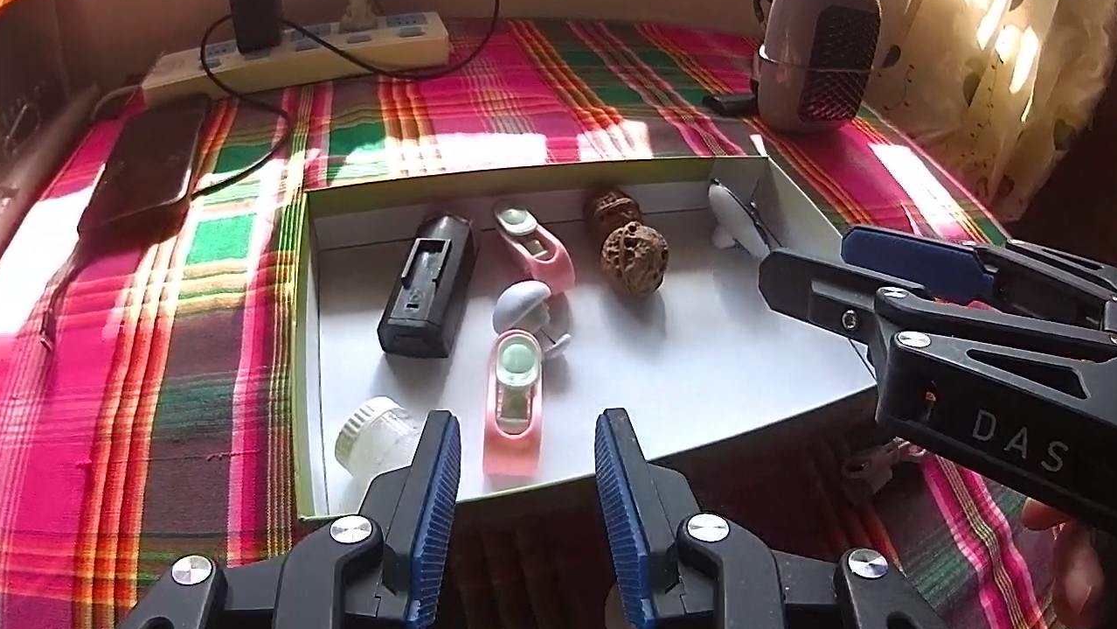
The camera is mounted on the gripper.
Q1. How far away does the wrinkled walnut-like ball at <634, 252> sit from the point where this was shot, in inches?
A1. approx. 8.7in

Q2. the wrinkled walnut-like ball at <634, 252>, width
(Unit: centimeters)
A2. approx. 2.9cm

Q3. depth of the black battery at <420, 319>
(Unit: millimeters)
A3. approx. 192mm

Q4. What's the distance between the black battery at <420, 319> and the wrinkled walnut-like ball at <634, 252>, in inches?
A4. approx. 3.6in

